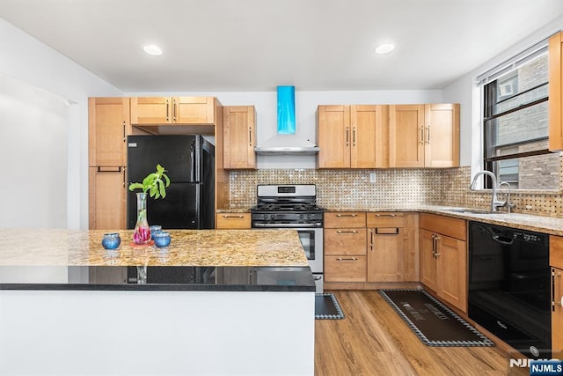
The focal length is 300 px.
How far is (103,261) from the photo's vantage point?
112 centimetres

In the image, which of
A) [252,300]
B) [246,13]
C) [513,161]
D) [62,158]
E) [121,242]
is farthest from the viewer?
[62,158]

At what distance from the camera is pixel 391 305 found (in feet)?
9.46

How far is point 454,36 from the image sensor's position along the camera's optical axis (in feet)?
8.10

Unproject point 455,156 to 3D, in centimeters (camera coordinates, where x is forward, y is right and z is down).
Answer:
(351, 206, -38)

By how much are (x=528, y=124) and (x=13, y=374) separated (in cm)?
377

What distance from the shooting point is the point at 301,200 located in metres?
3.81

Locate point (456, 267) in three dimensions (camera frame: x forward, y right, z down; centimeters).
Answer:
(258, 152, 69)

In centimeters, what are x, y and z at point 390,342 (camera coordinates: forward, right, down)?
(220, 81, 115)

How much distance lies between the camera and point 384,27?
232cm

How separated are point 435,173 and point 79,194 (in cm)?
427

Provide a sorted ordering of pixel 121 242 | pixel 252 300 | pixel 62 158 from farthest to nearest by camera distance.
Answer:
pixel 62 158 > pixel 121 242 > pixel 252 300

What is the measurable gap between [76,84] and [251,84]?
184 cm

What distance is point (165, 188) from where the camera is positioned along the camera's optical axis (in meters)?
3.01

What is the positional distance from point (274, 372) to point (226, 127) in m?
3.00

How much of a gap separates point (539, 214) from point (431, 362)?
1500 millimetres

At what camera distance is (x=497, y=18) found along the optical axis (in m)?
2.21

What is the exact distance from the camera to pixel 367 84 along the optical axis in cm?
362

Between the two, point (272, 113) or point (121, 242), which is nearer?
point (121, 242)

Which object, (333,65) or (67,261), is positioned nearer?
(67,261)

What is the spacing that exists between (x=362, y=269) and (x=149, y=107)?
3.02 meters

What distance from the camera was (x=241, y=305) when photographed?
0.96 metres

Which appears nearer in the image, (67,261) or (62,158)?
(67,261)
